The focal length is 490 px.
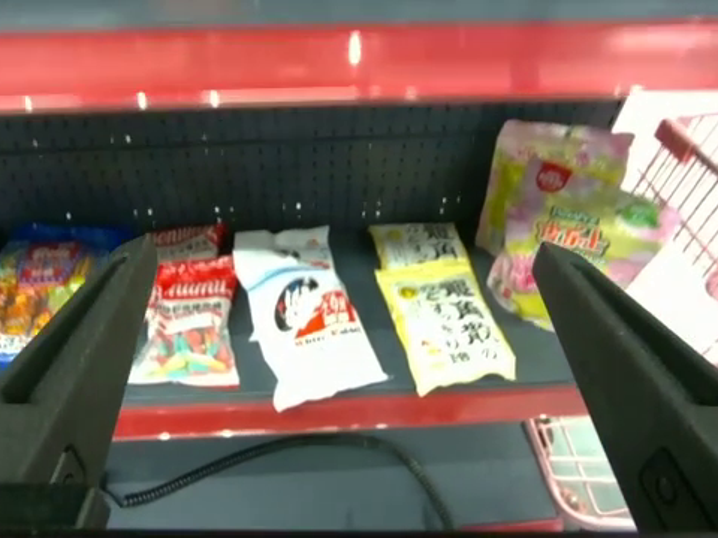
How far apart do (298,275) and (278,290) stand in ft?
0.094

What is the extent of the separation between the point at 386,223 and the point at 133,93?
0.496 m

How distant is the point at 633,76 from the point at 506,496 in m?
0.731

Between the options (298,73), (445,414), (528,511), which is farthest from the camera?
(528,511)

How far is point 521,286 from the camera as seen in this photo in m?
0.618

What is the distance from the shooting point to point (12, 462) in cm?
6.4

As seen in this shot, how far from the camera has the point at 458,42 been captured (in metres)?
0.274

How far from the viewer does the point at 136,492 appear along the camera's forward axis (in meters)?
0.787

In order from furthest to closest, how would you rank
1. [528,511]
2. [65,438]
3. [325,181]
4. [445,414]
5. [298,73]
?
[528,511], [325,181], [445,414], [298,73], [65,438]

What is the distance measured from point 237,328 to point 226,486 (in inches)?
15.09

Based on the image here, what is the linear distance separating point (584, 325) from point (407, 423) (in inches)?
18.42

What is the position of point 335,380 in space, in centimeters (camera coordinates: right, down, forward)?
(-2.6, 11.9, 52.2)

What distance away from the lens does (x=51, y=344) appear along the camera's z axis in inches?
3.40

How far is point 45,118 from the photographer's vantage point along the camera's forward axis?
54.6cm

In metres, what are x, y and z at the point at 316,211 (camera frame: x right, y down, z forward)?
(-0.061, -0.080, 0.694)

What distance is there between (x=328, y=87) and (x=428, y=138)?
0.384m

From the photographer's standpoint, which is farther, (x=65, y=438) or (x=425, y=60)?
(x=425, y=60)

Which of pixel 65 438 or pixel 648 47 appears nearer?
pixel 65 438

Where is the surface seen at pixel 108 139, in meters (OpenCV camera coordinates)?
(-0.304, -0.157, 0.574)

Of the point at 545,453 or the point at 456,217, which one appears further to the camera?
the point at 545,453

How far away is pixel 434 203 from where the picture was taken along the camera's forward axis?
2.329 ft

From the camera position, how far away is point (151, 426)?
1.657ft

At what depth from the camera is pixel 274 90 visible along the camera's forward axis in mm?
267
